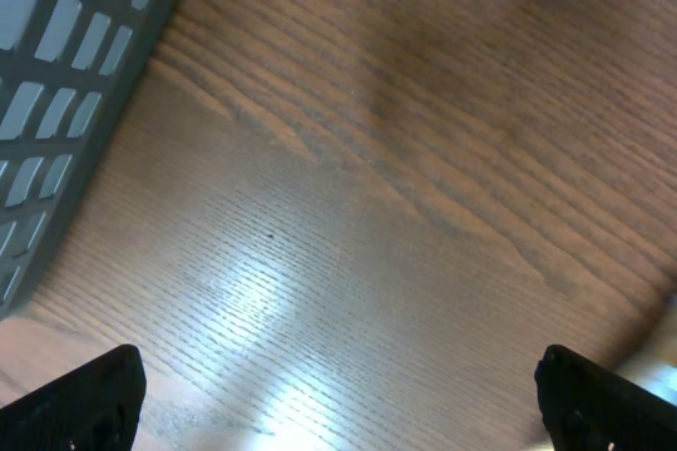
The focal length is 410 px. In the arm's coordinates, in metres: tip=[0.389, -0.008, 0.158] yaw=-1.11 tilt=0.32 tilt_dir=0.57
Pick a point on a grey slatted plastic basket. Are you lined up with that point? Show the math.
Grey slatted plastic basket: pixel (39, 60)
Going straight down, the gripper lands at: (344, 243)
Gap right in the image ≈ -0.116 m
Gap up in the image ≈ 0.088 m
Image right, in the arm's axes = (cos(yaw), sin(yaw)) = (cos(-1.11), sin(-1.11)) = (0.445, -0.896)
Image up, in the arm's axes = (-sin(yaw), cos(yaw)) = (0.896, 0.445)
Move = gap right × image right + gap up × image up = -0.116 × (0.445, -0.896) + 0.088 × (0.896, 0.445) = (0.027, 0.143) m
Goal = tip + move = (0.389, -0.008) + (0.027, 0.143) = (0.416, 0.135) m
Length of the move = √(0.027² + 0.143²) = 0.146 m
Lined up (within 0.02 m)? 0.146 ≥ 0.02, so no
